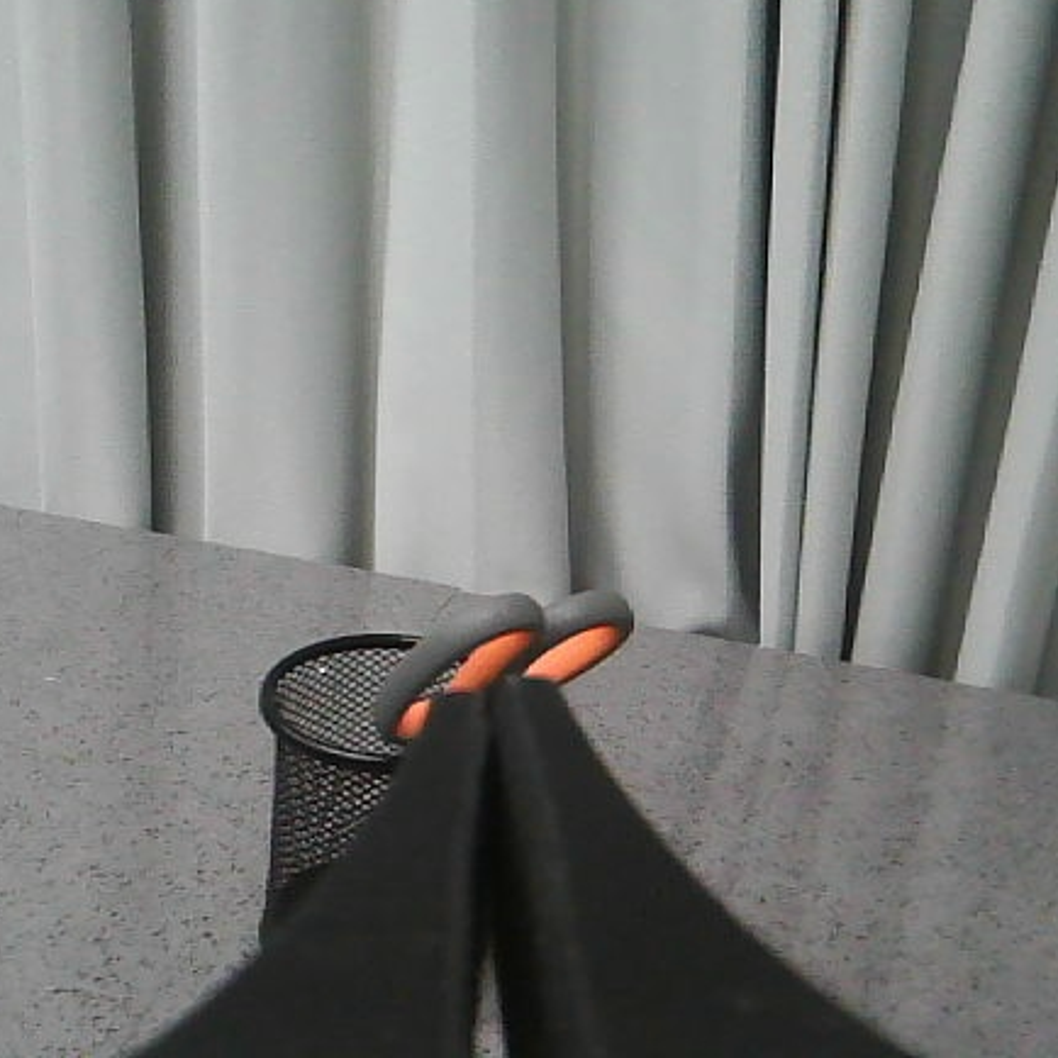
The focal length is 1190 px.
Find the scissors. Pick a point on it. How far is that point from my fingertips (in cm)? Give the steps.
Where the fingertips would meet: at (506, 771), depth ≈ 11.7 cm
Scissors: at (486, 637), depth ≈ 32.9 cm
Forward = object depth − fingertip depth = 32.9 − 11.7 = 21.2 cm
Right of the fingertips ≈ -0.4 cm
Down from the fingertips ≈ 2.1 cm
Straight-line distance = √(forward² + right² + down²) = √(21.2² + (-0.4)² + 2.1²) = 21.3 cm
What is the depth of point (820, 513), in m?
0.70
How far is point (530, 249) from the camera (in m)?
0.69
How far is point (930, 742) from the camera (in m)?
0.61
